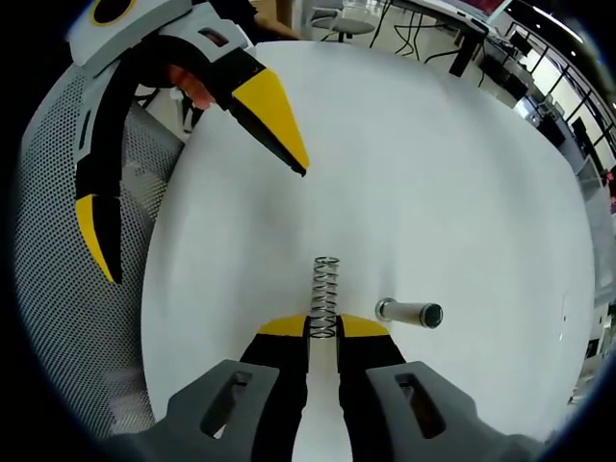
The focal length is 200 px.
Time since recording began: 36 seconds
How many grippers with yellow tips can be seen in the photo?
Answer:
Two grippers
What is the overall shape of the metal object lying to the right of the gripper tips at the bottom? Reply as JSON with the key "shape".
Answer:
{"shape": "cylinder"}
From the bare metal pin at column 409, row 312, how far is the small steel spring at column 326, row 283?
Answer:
about 2.1 inches
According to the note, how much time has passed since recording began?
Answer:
36 seconds
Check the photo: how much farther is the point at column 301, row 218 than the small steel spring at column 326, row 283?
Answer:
about 1.0 inches
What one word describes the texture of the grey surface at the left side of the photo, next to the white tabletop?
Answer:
Mesh
